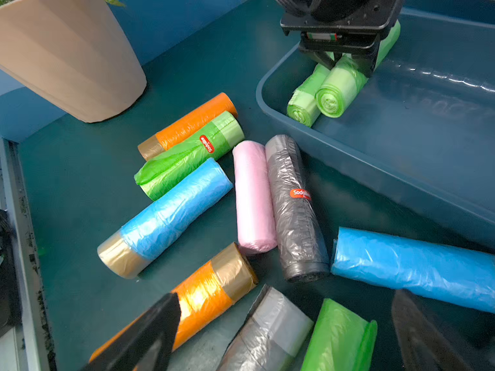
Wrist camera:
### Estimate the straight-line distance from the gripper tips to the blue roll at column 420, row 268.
Around 5.6 inches

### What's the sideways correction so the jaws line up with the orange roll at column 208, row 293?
2.7 inches left

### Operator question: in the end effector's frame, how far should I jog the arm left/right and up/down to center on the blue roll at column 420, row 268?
4.4 inches right; 1.9 inches down

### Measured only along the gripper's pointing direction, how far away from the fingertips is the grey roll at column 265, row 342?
Around 1.5 inches

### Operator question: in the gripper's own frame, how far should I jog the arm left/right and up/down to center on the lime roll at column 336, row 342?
1.6 inches right; 3.3 inches down

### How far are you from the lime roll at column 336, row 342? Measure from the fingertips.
Around 3.9 inches

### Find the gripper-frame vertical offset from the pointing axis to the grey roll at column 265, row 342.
3.5 inches down

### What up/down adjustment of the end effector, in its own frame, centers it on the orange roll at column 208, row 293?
3.3 inches down

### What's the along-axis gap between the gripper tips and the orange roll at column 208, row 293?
Around 3.0 inches

